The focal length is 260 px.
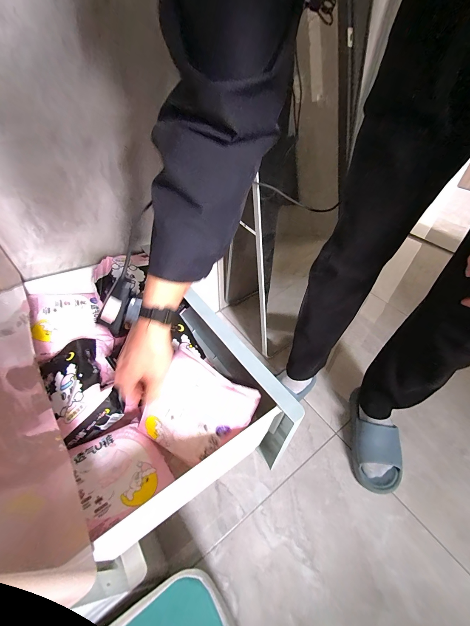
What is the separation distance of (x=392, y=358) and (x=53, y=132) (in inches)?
33.00

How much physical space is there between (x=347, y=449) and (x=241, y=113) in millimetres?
777

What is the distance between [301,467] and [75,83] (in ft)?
3.092

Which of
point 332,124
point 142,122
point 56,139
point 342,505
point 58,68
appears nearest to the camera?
point 58,68

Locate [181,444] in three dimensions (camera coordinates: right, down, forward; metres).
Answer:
(-0.086, 0.213, 0.424)

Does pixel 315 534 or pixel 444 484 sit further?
pixel 444 484

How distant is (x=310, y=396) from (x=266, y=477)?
0.267m

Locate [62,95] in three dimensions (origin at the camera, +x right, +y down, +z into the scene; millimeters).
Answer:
(-296, -372, 450)

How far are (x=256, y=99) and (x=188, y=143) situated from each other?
0.283ft

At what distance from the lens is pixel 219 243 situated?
1.156 feet

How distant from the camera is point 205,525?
0.605m

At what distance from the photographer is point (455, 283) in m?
0.522

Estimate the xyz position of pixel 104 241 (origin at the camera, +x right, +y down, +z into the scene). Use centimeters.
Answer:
(-31.2, -17.1, 62.9)

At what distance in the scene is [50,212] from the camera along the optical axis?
0.534 metres

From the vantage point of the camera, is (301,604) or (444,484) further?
(444,484)

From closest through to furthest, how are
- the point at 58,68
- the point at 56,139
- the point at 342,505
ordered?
the point at 58,68
the point at 56,139
the point at 342,505

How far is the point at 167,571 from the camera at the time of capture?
1.785 feet

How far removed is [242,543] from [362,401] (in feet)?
1.493

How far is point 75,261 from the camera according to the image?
0.616 metres

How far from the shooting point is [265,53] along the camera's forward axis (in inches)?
10.12

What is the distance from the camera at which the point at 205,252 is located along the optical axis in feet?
1.146

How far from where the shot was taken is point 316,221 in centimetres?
153.1

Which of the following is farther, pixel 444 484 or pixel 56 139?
pixel 444 484
